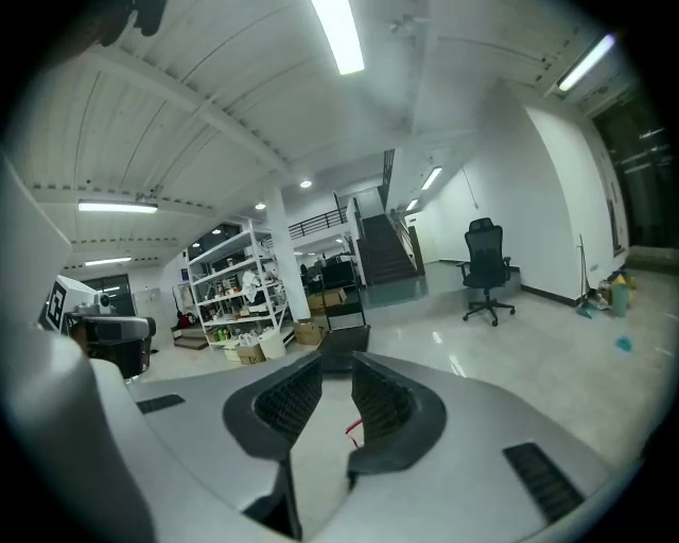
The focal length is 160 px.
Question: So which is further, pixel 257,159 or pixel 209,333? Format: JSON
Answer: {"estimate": "pixel 209,333"}

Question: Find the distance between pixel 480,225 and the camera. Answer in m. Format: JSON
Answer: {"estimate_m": 1.68}

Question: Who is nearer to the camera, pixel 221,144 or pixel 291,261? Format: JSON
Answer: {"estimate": "pixel 221,144"}

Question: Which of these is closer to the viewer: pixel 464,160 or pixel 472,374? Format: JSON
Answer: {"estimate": "pixel 472,374"}

